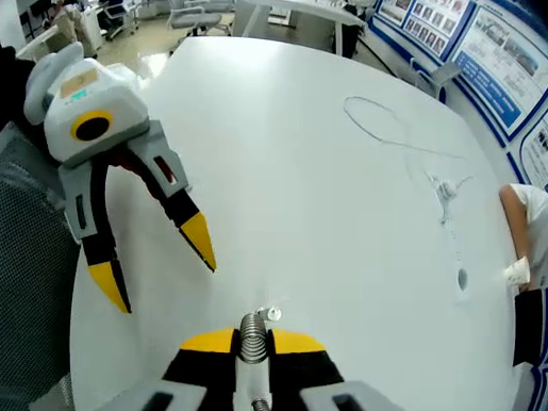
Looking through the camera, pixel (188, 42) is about 19.2 in away.
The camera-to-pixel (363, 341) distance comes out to 8.4 in.
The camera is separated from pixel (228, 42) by 20.0 in.
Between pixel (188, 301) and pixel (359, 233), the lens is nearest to pixel (188, 301).
